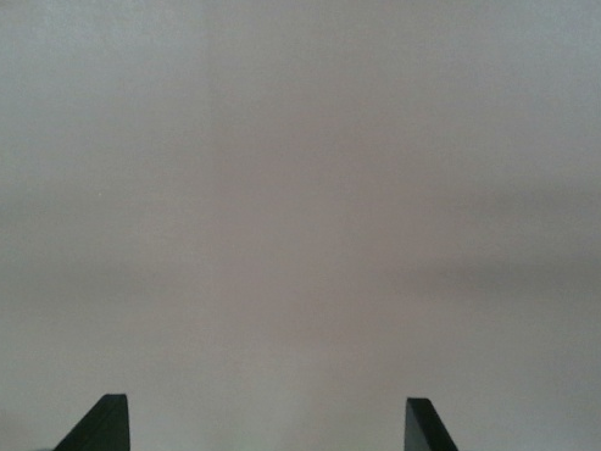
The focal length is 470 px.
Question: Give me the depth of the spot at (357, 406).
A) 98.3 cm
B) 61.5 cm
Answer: B)

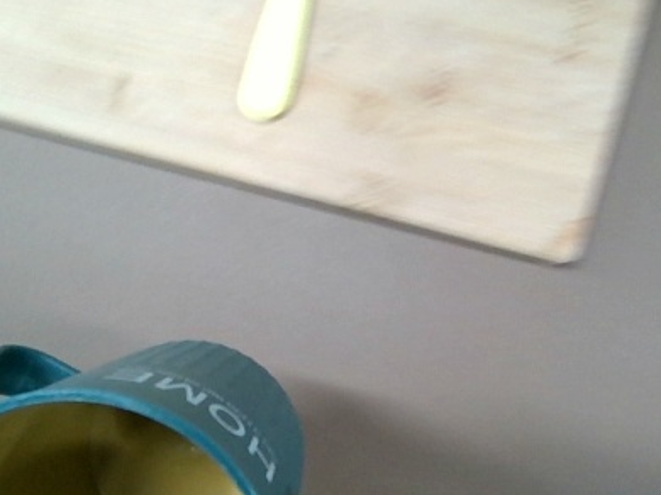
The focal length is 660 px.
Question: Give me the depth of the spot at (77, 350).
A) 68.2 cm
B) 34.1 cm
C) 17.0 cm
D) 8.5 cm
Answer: B)

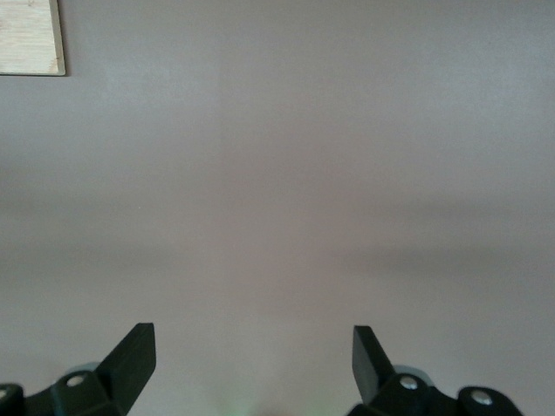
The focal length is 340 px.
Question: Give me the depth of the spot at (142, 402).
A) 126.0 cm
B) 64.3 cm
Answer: B)

